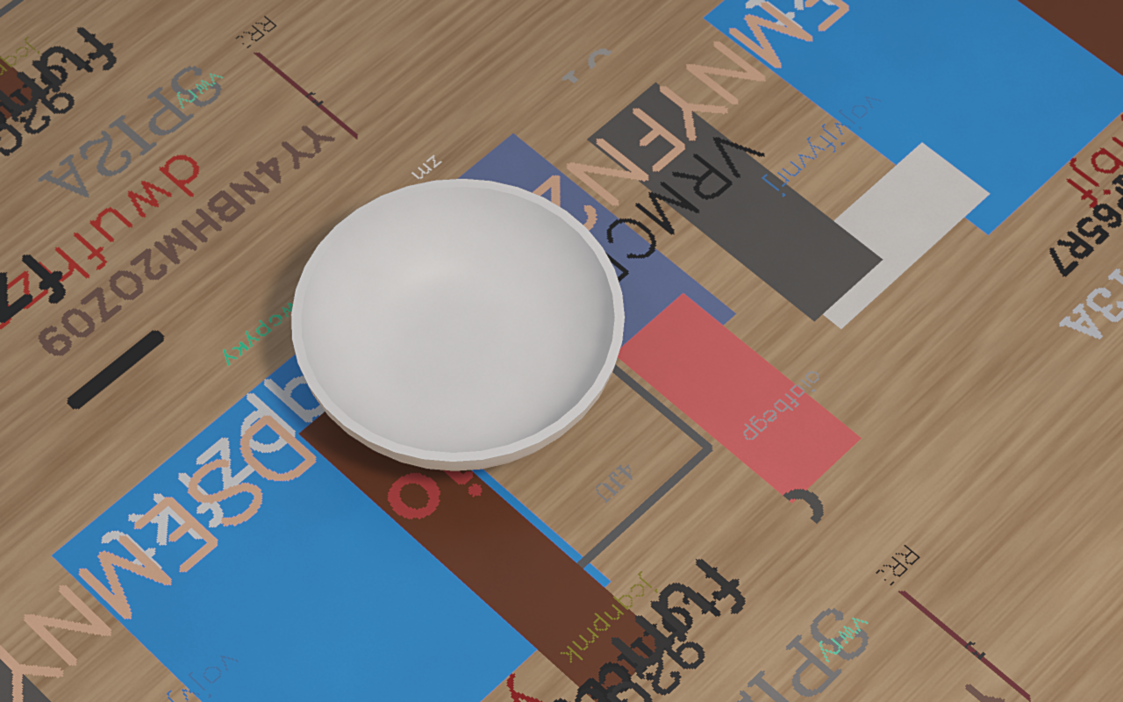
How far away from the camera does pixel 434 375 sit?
0.874 m

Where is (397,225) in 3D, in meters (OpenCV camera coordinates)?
(-0.052, -0.040, 0.883)

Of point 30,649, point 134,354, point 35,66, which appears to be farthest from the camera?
point 35,66

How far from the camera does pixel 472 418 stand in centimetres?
86.6

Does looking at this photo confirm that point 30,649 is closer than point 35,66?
Yes

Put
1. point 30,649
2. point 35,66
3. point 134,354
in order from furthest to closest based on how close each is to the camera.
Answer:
point 35,66
point 134,354
point 30,649

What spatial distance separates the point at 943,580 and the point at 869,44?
204 millimetres

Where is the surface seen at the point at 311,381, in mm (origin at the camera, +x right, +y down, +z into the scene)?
(-76, 9, 841)

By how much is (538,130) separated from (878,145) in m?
0.114

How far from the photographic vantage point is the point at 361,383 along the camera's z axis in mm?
869

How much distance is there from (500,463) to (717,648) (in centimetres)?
8.5

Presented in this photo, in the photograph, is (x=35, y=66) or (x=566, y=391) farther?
(x=35, y=66)

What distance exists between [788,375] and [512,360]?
8.7 cm

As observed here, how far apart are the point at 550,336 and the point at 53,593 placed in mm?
174

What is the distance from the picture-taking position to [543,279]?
885 millimetres

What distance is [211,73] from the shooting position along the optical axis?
3.085 feet

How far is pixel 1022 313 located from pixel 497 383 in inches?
6.71

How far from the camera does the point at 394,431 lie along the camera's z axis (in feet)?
2.819

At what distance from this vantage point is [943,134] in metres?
0.927

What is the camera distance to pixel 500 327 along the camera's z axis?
0.883 meters

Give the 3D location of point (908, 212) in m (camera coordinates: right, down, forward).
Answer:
(0.114, -0.045, 0.911)

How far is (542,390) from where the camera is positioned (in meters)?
0.870

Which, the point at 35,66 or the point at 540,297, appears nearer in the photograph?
the point at 540,297
